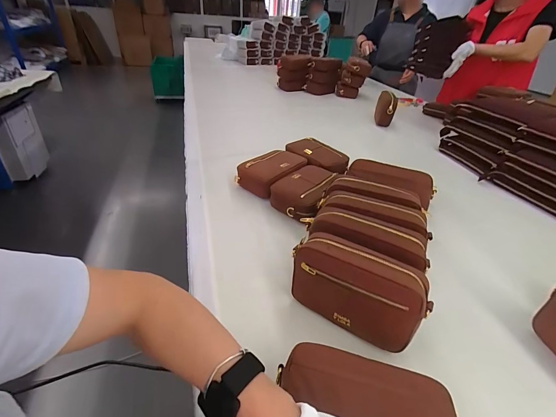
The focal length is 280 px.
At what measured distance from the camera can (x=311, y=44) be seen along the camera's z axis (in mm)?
2290

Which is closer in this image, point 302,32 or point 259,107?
point 259,107

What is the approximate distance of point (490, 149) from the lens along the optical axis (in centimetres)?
87.4

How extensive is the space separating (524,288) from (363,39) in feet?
6.01

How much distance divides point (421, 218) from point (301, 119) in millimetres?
1114

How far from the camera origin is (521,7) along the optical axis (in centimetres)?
113.9

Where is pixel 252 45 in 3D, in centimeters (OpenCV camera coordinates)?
(-19.1, -123.1, 210.8)

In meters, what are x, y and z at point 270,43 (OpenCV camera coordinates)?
(-0.057, -1.241, 2.100)

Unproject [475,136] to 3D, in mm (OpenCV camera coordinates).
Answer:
(648, -238, 936)

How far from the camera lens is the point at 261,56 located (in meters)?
2.16

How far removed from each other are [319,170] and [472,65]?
1.08 m

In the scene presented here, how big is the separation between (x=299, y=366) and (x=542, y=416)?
313 millimetres

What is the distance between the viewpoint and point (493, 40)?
1.26 metres

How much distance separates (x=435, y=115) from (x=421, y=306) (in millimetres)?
1245

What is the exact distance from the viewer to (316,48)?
2.25 m

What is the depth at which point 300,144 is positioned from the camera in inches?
34.39

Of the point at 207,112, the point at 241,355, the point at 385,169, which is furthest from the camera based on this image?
the point at 207,112

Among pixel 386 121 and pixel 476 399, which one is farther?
pixel 386 121

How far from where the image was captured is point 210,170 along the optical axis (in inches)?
32.97

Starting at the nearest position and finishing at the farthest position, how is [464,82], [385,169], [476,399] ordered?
[476,399]
[385,169]
[464,82]

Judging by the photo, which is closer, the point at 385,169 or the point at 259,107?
the point at 385,169

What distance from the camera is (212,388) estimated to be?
27.8 centimetres

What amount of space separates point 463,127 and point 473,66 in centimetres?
51.6
